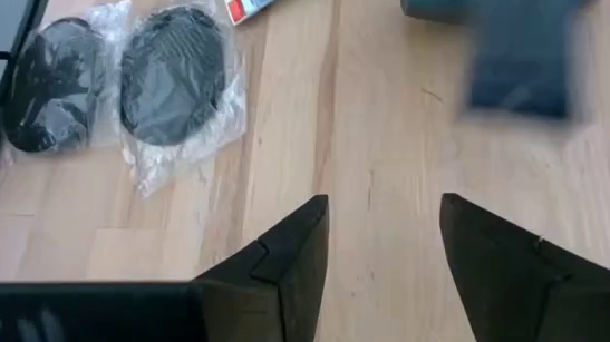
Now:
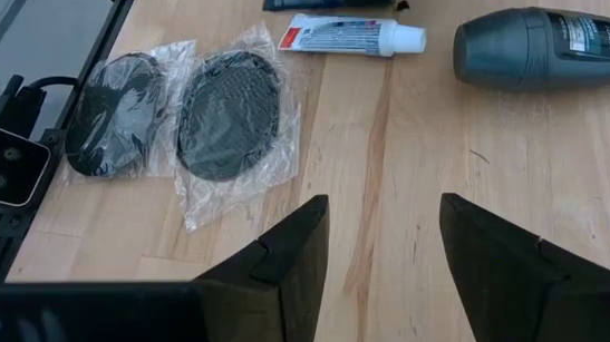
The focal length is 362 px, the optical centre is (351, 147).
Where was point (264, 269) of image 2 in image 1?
on the gripper
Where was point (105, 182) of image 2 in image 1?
[50, 157]
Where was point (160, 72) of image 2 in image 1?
[95, 37]
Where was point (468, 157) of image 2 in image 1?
[421, 97]
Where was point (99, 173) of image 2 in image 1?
[42, 148]
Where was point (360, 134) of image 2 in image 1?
[309, 83]
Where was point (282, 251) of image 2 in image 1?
on the gripper
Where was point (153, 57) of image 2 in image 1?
[86, 21]
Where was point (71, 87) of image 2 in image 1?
[5, 62]
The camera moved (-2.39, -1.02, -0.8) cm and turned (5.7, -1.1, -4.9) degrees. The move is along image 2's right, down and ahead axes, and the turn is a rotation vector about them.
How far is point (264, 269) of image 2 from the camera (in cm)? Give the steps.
Match in image 1: it moves with the camera, so can't triangulate
Depth by eye ≈ 6.2 cm
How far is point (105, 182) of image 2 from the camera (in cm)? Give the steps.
Match in image 1: (50, 157)
Lens distortion: small
Corrected for the turn = (50, 157) rotated by (-5.7, 1.1, 4.9) degrees = (59, 168)
Disparity in x = 59 - 105 = -46 px
Pixels from centre = 59 - 351 = -292 px
Depth = (focal length × move right - pixels from centre × move ahead) / disparity = (362 × (-2.39) - (-292) × (-0.8)) / (-46) = (-865.18 - 233.6) / (-46) = -1098.78 / (-46) = 23.9 cm
